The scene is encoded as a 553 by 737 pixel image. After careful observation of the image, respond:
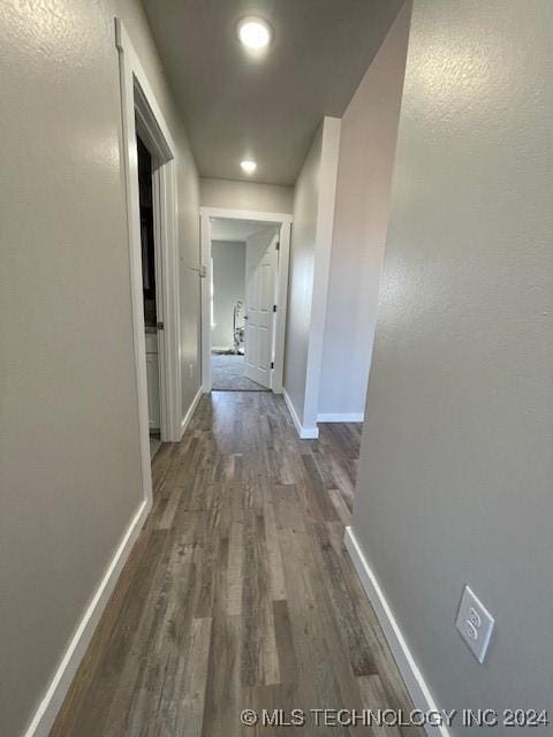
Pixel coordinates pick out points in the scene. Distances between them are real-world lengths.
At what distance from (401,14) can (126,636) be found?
2776 millimetres

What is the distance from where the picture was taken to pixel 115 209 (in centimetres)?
118

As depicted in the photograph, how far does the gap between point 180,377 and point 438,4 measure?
231cm

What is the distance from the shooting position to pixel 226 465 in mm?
2154

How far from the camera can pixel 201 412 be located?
122 inches

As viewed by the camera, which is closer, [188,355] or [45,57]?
[45,57]

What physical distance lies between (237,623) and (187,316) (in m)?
2.22

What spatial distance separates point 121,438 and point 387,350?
1.16m

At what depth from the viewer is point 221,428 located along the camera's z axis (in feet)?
9.05

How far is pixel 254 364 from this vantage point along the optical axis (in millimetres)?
4289

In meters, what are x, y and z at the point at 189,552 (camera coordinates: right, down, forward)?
(-0.41, 0.87, 1.42)

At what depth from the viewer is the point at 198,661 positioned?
3.26 feet

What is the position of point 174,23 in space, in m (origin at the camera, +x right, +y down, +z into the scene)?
(-0.49, -1.67, 1.45)

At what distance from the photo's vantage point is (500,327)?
0.65m

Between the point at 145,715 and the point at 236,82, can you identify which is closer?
the point at 145,715

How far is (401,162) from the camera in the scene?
3.52 ft

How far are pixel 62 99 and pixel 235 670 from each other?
5.88 ft

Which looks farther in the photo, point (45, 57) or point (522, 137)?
point (45, 57)

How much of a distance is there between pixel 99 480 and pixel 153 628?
57 centimetres

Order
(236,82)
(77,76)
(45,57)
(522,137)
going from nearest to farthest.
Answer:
1. (522,137)
2. (45,57)
3. (77,76)
4. (236,82)

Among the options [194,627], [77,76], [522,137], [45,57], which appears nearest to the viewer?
[522,137]

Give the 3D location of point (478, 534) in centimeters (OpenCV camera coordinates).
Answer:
(47, 39, 70)

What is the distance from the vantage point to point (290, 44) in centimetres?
153
